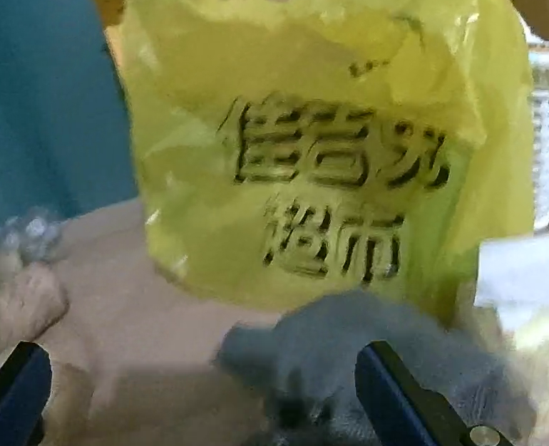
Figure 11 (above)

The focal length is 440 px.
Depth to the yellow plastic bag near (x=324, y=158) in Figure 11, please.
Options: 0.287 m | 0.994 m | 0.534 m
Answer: 0.287 m
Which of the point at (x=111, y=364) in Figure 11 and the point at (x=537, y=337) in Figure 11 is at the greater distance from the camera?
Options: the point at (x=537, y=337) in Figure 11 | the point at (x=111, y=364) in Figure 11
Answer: the point at (x=111, y=364) in Figure 11
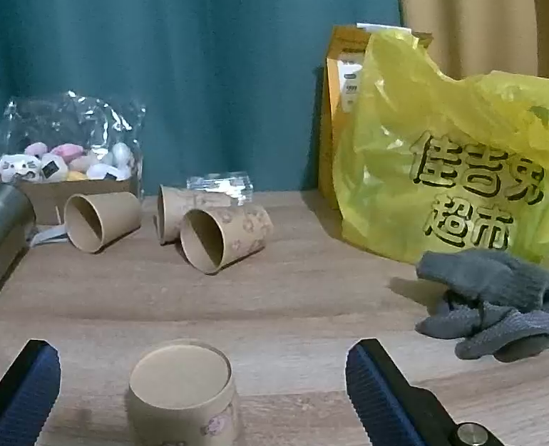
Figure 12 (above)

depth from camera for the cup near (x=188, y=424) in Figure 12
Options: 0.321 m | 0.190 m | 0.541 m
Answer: 0.190 m
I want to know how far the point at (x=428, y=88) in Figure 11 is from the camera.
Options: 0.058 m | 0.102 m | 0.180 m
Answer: 0.180 m
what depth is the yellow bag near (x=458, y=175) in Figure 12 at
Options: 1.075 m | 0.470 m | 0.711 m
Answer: 0.470 m
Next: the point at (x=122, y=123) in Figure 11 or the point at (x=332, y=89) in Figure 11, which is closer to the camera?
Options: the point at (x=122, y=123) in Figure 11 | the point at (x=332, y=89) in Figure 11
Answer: the point at (x=332, y=89) in Figure 11
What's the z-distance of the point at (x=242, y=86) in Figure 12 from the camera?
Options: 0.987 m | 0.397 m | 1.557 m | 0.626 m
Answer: 0.626 m
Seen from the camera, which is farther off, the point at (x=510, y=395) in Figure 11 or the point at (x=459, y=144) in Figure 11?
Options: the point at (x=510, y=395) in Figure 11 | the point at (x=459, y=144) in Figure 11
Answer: the point at (x=459, y=144) in Figure 11
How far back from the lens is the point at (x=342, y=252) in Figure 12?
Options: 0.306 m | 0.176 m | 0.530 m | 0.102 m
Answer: 0.530 m
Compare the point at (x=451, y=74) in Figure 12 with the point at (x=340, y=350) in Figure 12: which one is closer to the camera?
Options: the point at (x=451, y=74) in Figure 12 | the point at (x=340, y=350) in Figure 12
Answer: the point at (x=340, y=350) in Figure 12
